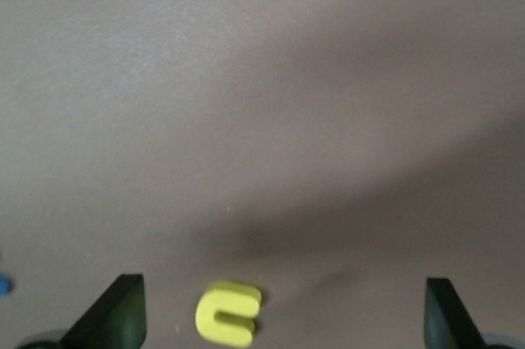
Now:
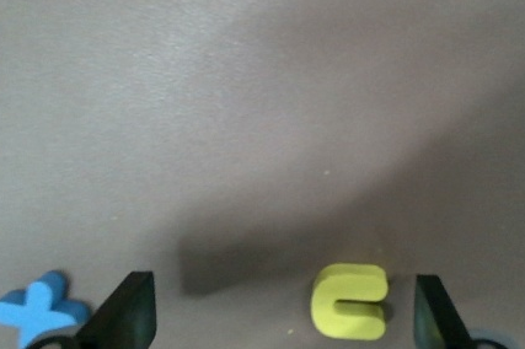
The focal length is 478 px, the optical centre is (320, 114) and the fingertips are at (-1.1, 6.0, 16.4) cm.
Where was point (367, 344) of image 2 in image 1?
out of view
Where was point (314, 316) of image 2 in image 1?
[197, 321]
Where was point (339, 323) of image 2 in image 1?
[217, 330]
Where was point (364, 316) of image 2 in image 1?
[237, 327]
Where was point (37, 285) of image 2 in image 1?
out of view
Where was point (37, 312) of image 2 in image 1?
out of view
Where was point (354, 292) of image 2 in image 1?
[232, 306]
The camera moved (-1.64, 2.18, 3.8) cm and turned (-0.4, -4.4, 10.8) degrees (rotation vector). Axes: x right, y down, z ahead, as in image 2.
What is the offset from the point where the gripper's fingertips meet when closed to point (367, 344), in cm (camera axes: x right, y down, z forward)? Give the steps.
Match in image 1: out of view, so can't triangulate
Estimated depth ≈ 16.4 cm
Right of the camera = (x − centre x) × depth / focal length = (367 − 320) × 16.4 / 478 = 1.6 cm
Down from the camera = (y − centre y) × depth / focal length = (344 − 114) × 16.4 / 478 = 7.9 cm
From the fingertips = (right, down, depth) − fingertips = (1.6, 7.9, 16.4) − (-1.1, 6.0, 16.4) = (2.7, 1.9, 0.0) cm
Between the fingers? no
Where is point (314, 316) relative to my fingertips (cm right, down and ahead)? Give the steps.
Match in image 1: (197, 321)
Lens distortion: small
Corrected for the turn = (197, 321) rotated by (0.4, 4.4, -10.8) degrees = (275, 330)
Disparity in x = 275 − 314 = -39 px
Pixels from centre = 275 − 320 = -45 px
Depth = (focal length × move right − pixels from centre × move ahead) / disparity = (478 × (-1.64) − (-45) × 3.8) / (-39) = (-783.92 − (-171)) / (-39) = -612.92 / (-39) = 15.7 cm
Right of the camera = (x − centre x) × depth / focal length = (314 − 320) × 15.7 / 478 = -0.2 cm
Down from the camera = (y − centre y) × depth / focal length = (316 − 114) × 15.7 / 478 = 6.6 cm
From the fingertips = (right, down, depth) − fingertips = (-0.2, 6.6, 15.7) − (-1.1, 6.0, 16.4) = (0.9, 0.6, -0.7) cm
Between the fingers? yes
